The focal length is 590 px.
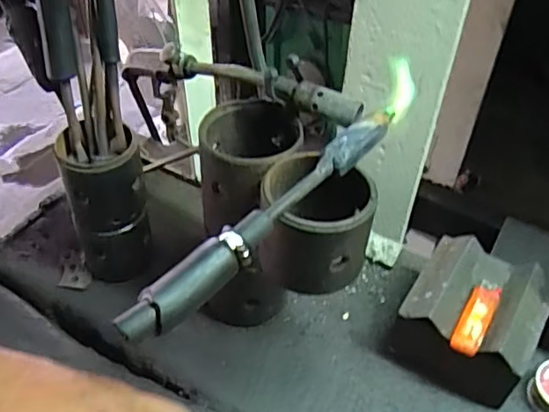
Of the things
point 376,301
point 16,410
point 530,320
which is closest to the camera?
point 16,410

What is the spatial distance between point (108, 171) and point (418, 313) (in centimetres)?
32.1

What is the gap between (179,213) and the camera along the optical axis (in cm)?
76.9

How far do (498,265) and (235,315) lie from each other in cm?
27.4

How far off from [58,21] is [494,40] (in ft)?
2.179

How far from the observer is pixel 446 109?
1031mm

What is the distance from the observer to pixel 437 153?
1112mm

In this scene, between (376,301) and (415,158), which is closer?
(376,301)

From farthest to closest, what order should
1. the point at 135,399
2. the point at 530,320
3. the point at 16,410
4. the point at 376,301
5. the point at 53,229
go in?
the point at 53,229 > the point at 376,301 > the point at 530,320 > the point at 135,399 > the point at 16,410

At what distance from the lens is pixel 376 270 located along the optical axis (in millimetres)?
682

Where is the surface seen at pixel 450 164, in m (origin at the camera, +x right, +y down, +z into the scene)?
(0.330, -0.078, 1.120)

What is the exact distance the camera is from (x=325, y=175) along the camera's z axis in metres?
0.451

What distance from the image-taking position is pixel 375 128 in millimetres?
469

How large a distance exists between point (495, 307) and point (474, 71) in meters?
0.523

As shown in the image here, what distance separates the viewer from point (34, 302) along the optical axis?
2.154ft

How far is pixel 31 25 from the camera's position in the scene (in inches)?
21.16

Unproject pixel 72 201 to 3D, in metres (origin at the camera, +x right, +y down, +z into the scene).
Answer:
(-0.201, -0.005, 0.578)

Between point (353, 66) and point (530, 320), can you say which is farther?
point (353, 66)

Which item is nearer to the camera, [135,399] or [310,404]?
[135,399]

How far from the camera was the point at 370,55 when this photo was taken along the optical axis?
28.62 inches

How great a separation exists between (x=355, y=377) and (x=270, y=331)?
0.332ft

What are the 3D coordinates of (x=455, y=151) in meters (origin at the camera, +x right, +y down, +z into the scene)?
(0.335, -0.099, 1.103)

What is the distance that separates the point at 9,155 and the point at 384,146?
7.255ft
